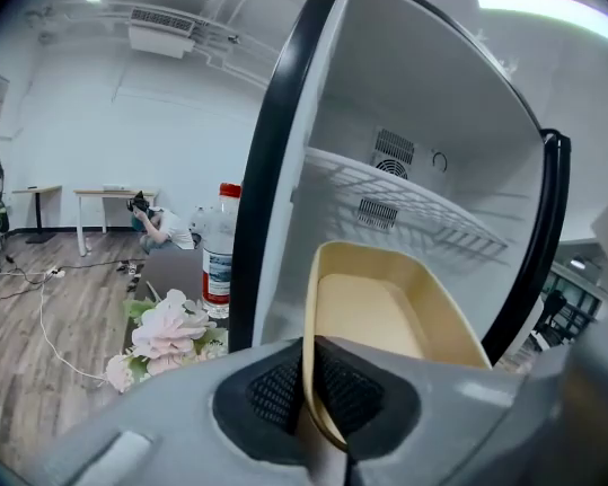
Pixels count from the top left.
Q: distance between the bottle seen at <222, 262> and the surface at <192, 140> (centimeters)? Around 309.0 cm.
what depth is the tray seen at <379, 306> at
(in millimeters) It's about 150 mm away.
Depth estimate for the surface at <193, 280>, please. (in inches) About 14.1 in from the camera.
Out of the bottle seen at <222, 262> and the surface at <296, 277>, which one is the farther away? The surface at <296, 277> is deeper.
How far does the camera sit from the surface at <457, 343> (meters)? Roughly 0.104 m.
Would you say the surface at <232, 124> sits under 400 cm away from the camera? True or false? True
